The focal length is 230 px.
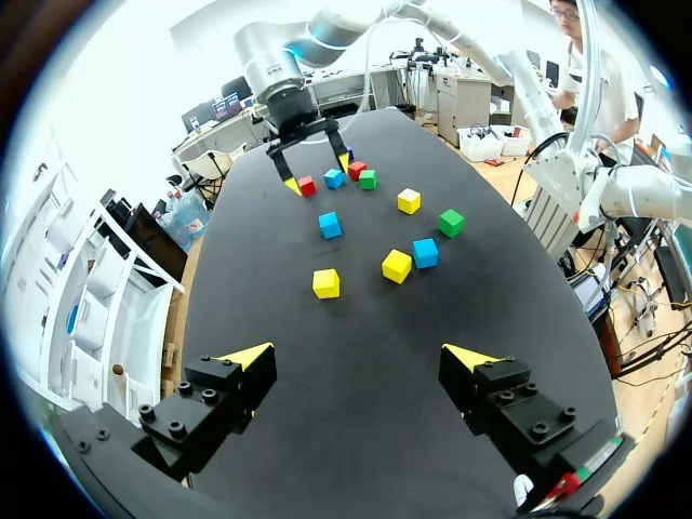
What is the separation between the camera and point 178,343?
1152 mm

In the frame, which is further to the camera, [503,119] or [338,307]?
[503,119]

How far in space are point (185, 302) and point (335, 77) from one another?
8.621 ft

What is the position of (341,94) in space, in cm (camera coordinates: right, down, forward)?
(-19.7, -217.1, 230.9)

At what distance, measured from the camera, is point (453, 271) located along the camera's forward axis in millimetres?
314

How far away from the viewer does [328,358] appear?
27.5 cm

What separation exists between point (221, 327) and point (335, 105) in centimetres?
310.2

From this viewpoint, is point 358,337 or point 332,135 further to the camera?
point 332,135

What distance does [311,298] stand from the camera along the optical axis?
13.07 inches

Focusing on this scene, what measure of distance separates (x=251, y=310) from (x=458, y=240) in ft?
1.17

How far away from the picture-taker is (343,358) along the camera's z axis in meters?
0.27

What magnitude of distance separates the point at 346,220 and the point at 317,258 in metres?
0.10

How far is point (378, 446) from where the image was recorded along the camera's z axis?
199 millimetres

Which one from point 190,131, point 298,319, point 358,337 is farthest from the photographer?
point 190,131

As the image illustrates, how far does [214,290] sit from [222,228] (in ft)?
0.62

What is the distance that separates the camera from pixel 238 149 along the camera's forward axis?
5.627 feet

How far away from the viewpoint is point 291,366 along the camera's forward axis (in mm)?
275

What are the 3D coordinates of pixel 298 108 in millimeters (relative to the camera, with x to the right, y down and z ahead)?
(-92, -250, 294)

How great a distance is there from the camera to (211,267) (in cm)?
41.8

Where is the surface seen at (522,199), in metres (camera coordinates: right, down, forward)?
(1.254, -0.495, 1.335)

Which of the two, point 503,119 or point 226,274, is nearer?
point 226,274

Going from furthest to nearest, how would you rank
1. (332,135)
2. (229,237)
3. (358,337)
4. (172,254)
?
(172,254), (229,237), (332,135), (358,337)

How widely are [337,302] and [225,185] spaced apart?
2.014ft
